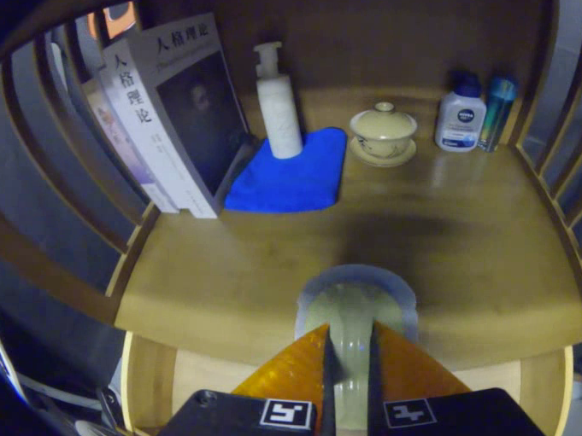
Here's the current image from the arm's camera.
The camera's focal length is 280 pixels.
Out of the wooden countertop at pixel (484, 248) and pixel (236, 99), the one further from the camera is pixel (236, 99).
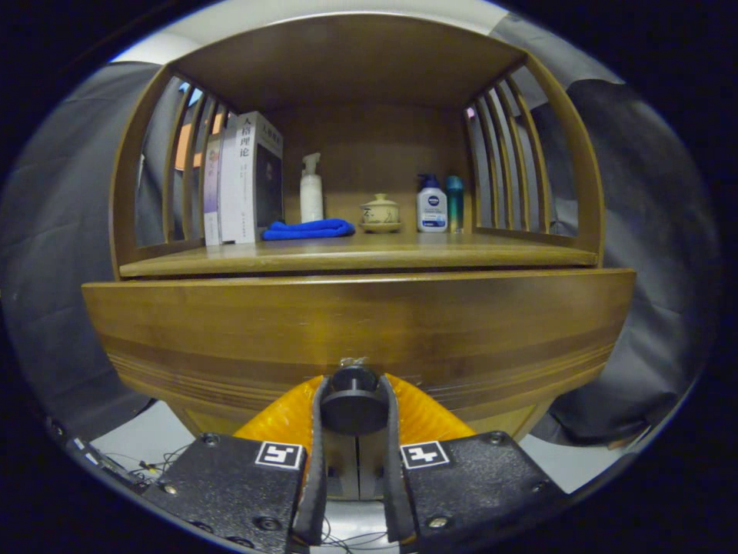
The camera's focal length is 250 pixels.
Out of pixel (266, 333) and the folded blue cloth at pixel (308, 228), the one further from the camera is the folded blue cloth at pixel (308, 228).
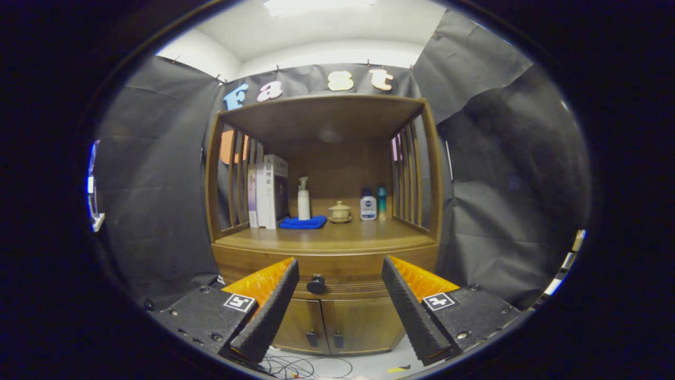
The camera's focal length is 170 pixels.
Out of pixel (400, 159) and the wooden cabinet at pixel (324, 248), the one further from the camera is pixel (400, 159).
